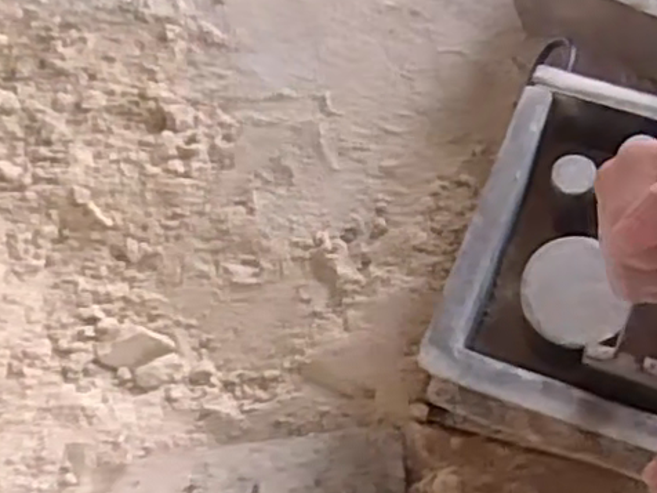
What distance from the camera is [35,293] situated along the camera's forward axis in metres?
0.73

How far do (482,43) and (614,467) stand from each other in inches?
15.44

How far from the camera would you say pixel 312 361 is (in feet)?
2.19

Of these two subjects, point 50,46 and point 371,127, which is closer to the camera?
point 371,127

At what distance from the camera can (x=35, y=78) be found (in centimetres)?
82.3

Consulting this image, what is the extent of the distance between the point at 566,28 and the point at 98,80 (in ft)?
1.38

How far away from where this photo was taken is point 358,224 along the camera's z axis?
0.72m

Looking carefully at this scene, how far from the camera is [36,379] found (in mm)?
692

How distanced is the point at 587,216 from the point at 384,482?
242 millimetres

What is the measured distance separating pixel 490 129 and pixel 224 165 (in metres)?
0.23

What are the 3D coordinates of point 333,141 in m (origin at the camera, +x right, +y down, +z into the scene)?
(0.007, -0.092, 0.752)

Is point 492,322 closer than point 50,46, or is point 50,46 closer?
point 492,322

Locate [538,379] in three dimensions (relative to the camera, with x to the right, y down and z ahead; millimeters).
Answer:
(131, 83, 517)

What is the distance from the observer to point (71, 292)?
737 mm

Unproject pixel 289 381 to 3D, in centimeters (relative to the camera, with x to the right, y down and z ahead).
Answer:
(-2.5, 10.2, 66.9)

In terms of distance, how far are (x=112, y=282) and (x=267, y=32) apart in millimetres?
259

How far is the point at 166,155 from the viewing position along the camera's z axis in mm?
768

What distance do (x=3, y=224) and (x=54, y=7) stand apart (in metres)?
0.25

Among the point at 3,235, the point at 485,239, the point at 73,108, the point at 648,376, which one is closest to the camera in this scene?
the point at 648,376

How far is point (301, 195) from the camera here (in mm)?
744

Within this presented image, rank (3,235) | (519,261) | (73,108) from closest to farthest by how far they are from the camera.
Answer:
(519,261), (3,235), (73,108)

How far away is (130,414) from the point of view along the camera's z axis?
667 millimetres

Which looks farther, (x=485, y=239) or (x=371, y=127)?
(x=371, y=127)
